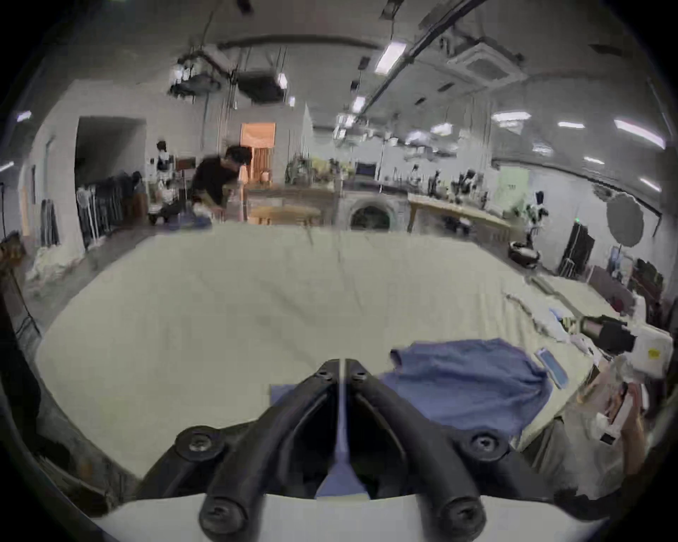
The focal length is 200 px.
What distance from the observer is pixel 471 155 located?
5032 mm

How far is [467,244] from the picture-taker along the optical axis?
1205 mm

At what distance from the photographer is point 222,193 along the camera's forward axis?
1462mm

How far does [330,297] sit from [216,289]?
0.312 m

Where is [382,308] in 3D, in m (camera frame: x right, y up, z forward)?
(0.113, -0.097, 0.514)

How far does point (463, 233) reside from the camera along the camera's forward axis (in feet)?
13.114

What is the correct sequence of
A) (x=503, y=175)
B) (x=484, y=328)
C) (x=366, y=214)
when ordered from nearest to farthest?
1. (x=484, y=328)
2. (x=366, y=214)
3. (x=503, y=175)

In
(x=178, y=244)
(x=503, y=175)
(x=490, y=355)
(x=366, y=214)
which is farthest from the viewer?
(x=503, y=175)

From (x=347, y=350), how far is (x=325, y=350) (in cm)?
4.5

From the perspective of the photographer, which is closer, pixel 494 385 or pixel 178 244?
pixel 494 385

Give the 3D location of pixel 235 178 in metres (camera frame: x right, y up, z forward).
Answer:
(-0.913, 0.821, 1.498)

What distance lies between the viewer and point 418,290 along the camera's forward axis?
61.2cm

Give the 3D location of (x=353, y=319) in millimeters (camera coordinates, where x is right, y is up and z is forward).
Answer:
(33, -113, 464)

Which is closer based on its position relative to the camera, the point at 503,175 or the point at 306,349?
the point at 306,349

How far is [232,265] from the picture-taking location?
59.8cm

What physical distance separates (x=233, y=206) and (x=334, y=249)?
4.398 ft

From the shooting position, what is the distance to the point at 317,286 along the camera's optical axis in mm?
567

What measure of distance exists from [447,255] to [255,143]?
668.8 centimetres

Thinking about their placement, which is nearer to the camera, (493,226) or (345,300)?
(345,300)

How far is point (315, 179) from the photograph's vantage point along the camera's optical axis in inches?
67.74

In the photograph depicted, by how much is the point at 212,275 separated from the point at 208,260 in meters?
0.109

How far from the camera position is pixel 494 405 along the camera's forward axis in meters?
0.255

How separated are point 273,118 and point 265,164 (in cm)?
155.4
